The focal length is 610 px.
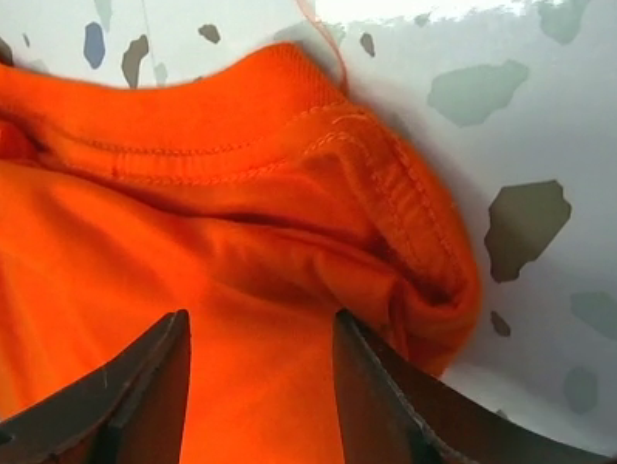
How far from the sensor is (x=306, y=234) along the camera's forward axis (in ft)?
0.501

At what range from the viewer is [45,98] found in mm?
218

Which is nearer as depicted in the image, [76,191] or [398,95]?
[398,95]

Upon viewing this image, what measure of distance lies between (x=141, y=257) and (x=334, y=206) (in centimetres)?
6.9

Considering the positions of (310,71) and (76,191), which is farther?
(76,191)

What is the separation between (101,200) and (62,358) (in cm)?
7.9

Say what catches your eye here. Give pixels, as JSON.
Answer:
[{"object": "stitched collar band", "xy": [223, 153]}]

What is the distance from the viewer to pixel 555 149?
0.117m

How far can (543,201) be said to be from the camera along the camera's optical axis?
122 mm

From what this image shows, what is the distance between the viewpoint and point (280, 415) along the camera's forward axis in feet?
0.560

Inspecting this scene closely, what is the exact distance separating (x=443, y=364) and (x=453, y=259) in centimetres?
2.8

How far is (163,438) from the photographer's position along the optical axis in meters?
0.106

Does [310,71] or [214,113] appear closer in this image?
[310,71]

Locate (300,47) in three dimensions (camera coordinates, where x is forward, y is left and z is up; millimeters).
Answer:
(147, 2, 44)

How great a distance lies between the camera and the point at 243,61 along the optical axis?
155 millimetres

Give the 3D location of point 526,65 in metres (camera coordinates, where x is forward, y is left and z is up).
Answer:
(0.116, -0.040, 0.031)

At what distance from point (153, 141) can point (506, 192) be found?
0.107 meters

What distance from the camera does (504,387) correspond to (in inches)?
5.58
